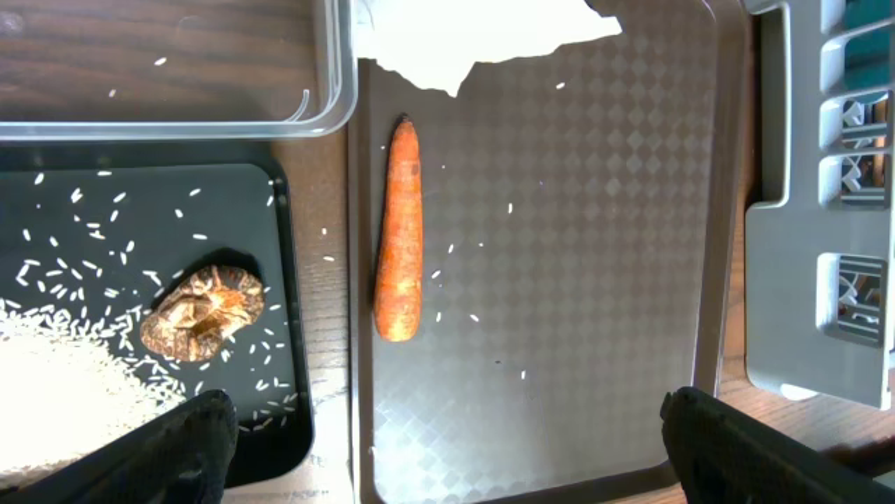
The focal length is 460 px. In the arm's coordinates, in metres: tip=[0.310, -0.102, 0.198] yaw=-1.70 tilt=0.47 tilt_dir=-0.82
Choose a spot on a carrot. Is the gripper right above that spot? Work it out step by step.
Carrot: pixel (399, 275)
Spot straight below the gripper: (352, 276)
Offset right in the picture ~ 0.026 m
Offset up in the picture ~ 0.002 m
Picture right, in the arm's axes = (cos(yaw), sin(yaw)) = (cos(-1.70), sin(-1.70)) = (-0.129, -0.992)
Picture up, in the arm's axes = (-sin(yaw), cos(yaw)) = (0.992, -0.129)
Move = offset right * picture right + offset up * picture up = 0.026 * (-0.129, -0.992) + 0.002 * (0.992, -0.129) = (-0.001, -0.026) m
Target = tip + move = (0.310, -0.102) + (-0.001, -0.026) = (0.309, -0.128) m
Distance to move = sqrt((-0.001)**2 + (-0.026)**2) = 0.026 m
Lined up (within 0.02 m)? 0.026 >= 0.02, so no
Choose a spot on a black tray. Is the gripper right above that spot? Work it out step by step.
Black tray: pixel (234, 170)
Spot straight below the gripper: (352, 276)
Offset right in the picture ~ -0.066 m
Offset up in the picture ~ 0.064 m
Picture right, in the arm's axes = (cos(yaw), sin(yaw)) = (cos(-1.70), sin(-1.70)) = (-0.129, -0.992)
Picture up, in the arm's axes = (-sin(yaw), cos(yaw)) = (0.992, -0.129)
Move = offset right * picture right + offset up * picture up = -0.066 * (-0.129, -0.992) + 0.064 * (0.992, -0.129) = (0.072, 0.057) m
Target = tip + move = (0.310, -0.102) + (0.072, 0.057) = (0.382, -0.045) m
Distance to move = sqrt(0.072**2 + 0.057**2) = 0.092 m
Lined up (within 0.02 m)? 0.092 >= 0.02, so no
